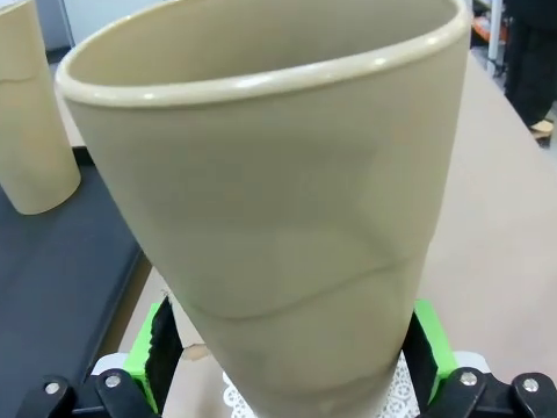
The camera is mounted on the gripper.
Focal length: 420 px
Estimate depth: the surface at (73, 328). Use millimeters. ~208 mm.
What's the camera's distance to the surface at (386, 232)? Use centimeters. ~7.3 cm.
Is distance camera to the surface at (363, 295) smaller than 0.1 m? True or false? True.
